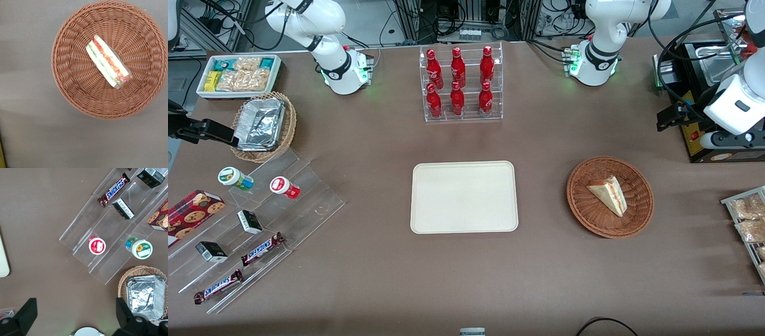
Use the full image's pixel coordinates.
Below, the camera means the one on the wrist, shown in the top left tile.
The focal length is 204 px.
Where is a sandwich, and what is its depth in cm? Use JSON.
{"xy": [109, 62], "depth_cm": 46.3}
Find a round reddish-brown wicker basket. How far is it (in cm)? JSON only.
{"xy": [74, 84], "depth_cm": 56.5}
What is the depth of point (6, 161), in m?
0.663
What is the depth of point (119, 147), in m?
0.645
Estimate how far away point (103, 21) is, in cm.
51.8
